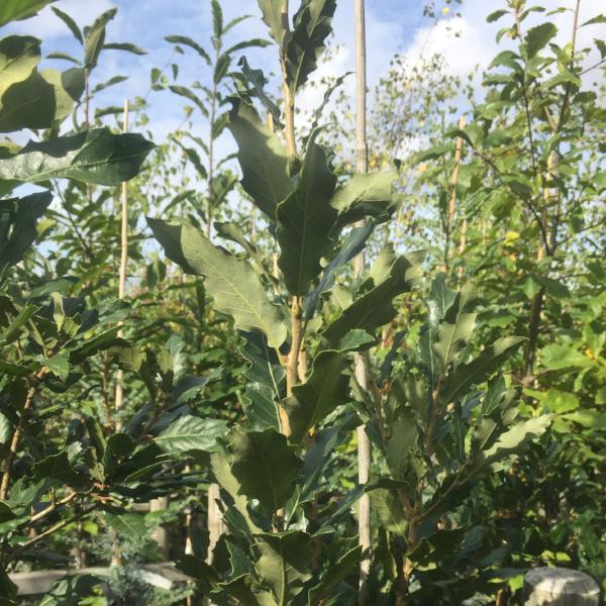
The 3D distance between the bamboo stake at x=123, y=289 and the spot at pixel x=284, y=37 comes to 1.44 metres.
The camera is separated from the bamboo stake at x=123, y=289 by 2.97 metres.
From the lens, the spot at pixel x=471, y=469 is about 1.80 metres away.
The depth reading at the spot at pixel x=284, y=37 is 1.67 metres.
